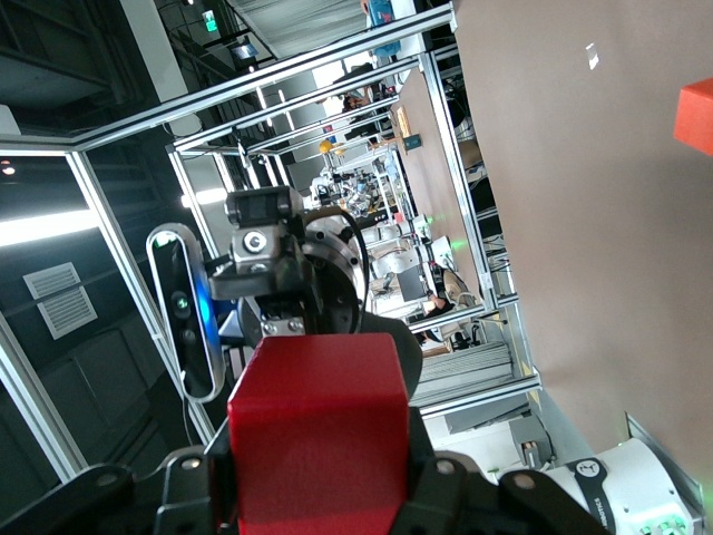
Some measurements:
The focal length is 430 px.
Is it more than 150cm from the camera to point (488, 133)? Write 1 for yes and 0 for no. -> 0
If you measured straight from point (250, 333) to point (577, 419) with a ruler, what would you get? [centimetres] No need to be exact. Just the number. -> 118
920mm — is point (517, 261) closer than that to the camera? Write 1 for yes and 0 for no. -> 0
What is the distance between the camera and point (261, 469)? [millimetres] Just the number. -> 122
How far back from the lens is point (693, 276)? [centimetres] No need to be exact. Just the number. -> 52
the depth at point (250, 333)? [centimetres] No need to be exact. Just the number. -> 26
